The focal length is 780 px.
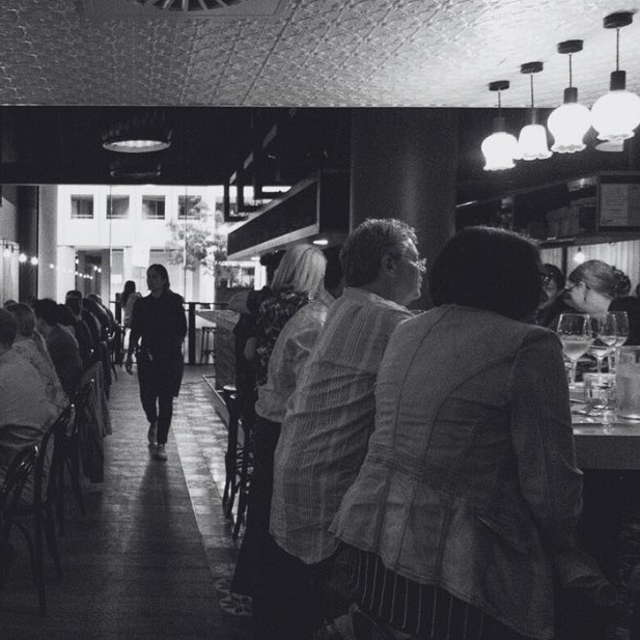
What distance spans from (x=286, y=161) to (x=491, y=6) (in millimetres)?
7106

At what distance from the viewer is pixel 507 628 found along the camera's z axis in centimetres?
168

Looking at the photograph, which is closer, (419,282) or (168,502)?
(419,282)

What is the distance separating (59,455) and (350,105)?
8.79ft

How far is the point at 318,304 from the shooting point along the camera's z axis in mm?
3176

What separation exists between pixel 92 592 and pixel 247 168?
33.1 ft

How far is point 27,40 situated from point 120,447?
15.7 ft

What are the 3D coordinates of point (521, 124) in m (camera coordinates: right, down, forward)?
(2.10, -2.05, 8.51)

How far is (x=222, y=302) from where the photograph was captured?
17957mm

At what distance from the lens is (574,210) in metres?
10.3

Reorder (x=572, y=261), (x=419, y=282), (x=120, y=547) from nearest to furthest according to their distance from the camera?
(x=419, y=282) → (x=120, y=547) → (x=572, y=261)

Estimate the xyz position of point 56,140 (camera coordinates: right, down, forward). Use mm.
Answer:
(-4703, -3205, 13581)

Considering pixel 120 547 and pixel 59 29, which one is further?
pixel 120 547

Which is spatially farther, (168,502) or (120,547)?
(168,502)

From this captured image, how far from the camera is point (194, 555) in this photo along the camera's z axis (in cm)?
442

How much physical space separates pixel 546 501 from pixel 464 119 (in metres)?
8.00

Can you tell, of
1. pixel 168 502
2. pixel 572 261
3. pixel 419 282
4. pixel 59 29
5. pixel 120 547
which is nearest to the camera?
pixel 419 282

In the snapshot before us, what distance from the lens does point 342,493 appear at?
7.85 ft

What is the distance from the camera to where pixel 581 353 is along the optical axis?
2714 millimetres

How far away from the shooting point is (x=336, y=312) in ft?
8.08

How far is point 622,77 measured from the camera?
12.1 feet

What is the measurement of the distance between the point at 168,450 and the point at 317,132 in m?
4.07

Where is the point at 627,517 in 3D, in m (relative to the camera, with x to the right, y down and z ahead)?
(1.85, 1.20, 4.98)
